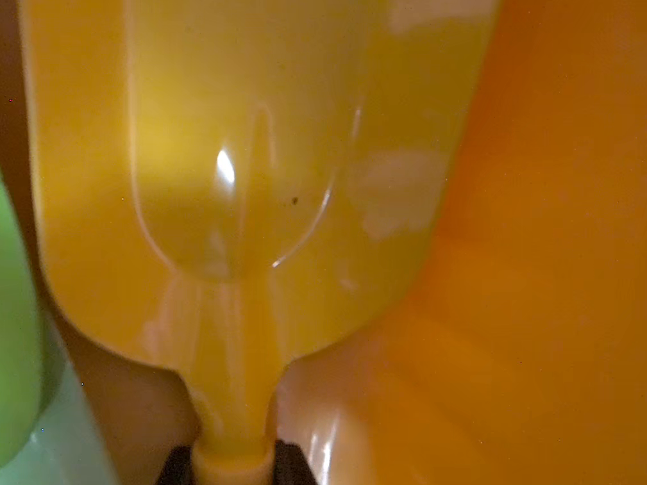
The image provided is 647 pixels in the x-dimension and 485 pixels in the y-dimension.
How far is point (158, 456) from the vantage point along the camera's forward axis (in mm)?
93

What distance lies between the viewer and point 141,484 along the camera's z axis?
0.09 metres

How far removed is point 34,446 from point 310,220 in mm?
64

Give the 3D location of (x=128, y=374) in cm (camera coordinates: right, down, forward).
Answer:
(-4.1, 2.6, 8.5)

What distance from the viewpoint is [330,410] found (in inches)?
4.19

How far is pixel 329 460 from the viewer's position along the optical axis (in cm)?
10.9

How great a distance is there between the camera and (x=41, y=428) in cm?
7.0

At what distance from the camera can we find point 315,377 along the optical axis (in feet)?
0.34

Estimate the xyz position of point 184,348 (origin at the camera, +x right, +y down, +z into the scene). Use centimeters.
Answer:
(-2.6, 1.8, 7.6)

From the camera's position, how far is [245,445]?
0.258 ft

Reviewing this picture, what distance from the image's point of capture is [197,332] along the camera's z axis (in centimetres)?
7.7

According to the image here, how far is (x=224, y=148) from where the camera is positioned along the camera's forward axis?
76 mm

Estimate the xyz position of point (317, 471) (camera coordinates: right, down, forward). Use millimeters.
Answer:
(-3, 52, 109)
